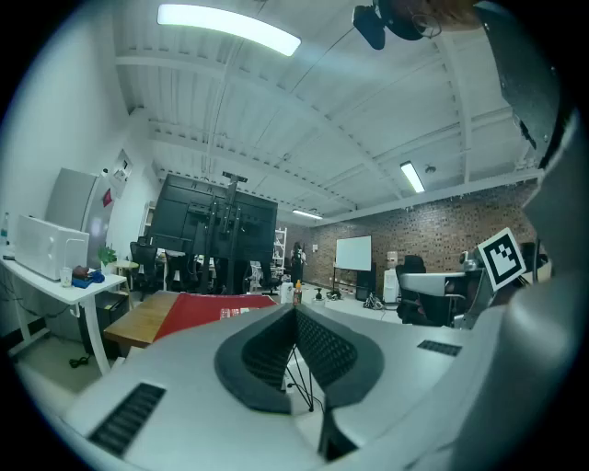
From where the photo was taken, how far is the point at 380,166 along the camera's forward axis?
8.443 feet

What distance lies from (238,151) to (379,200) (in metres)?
4.295

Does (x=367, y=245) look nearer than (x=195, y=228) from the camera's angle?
No

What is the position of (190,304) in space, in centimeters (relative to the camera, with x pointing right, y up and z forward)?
(-60.3, -41.6, 65.1)

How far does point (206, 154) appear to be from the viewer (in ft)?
7.243

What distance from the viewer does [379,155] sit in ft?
7.517

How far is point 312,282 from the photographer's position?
19.050ft

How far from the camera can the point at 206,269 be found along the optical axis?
3.456 feet

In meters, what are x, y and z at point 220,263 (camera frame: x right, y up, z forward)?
(-1.104, -0.449, 1.940)

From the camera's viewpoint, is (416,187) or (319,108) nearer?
(319,108)

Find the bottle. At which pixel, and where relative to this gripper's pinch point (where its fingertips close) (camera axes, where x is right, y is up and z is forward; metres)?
(297, 292), offset (0.019, -0.339, 0.769)

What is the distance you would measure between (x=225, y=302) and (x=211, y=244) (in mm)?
612

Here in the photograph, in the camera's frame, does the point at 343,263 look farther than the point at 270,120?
Yes

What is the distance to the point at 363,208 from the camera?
475.1 cm

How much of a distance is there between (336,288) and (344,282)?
0.375 m

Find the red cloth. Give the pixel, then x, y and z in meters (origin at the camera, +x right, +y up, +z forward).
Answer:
(194,311), at (-0.528, -0.415, 0.596)

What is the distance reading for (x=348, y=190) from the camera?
3844 millimetres

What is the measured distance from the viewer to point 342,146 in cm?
223.1

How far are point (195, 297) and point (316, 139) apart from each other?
2.691m
